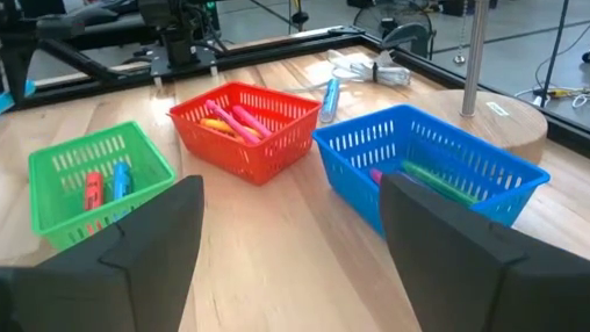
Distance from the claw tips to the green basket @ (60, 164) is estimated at 37.1 cm.
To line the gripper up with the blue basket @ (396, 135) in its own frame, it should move 13.2 cm right and 8.9 cm down.
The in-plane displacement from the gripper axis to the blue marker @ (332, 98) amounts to 9.4 cm right and 9.3 cm down.
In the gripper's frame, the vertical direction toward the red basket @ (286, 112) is down.
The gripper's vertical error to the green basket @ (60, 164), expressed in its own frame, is 12.5 cm down.
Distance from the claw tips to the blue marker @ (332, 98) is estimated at 43.4 cm.
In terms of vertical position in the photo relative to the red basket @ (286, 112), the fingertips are further down.
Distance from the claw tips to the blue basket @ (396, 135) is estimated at 30.8 cm.
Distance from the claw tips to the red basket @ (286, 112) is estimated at 34.6 cm.
